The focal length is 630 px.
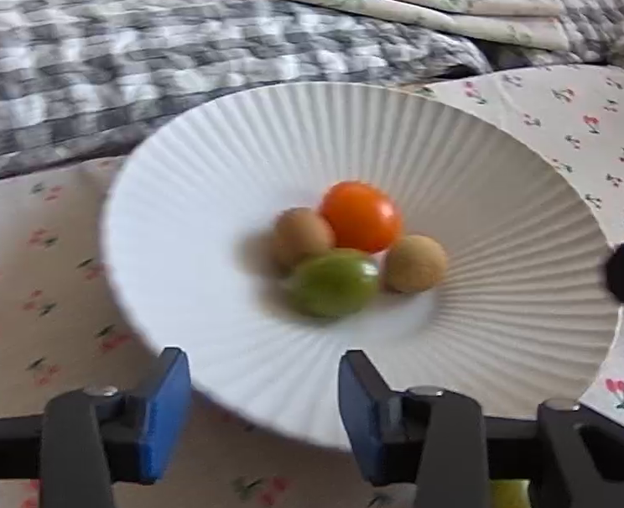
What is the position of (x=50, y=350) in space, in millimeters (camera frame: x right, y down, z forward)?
(-102, 39, 229)

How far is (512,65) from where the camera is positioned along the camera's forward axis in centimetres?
44.8

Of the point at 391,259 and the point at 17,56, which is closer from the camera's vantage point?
the point at 391,259

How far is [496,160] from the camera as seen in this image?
0.305 m

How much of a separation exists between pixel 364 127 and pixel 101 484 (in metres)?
0.269

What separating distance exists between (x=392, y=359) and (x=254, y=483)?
0.235 feet

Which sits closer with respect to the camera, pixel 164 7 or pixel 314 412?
pixel 314 412

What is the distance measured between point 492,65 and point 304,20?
0.166 m

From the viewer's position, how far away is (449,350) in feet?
0.791

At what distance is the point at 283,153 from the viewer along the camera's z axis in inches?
11.94

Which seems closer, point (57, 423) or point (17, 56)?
point (57, 423)

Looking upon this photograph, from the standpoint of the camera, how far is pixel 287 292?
0.260 m

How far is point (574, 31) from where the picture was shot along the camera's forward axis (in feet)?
1.558

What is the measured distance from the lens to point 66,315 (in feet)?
0.793

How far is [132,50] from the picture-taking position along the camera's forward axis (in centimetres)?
32.9

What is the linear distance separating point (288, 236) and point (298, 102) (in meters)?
0.090

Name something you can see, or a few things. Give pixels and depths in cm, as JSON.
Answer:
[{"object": "white ribbed plate", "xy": [507, 173], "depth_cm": 30.0}]

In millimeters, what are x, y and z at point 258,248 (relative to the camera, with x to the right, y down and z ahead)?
(-23, -3, 272)
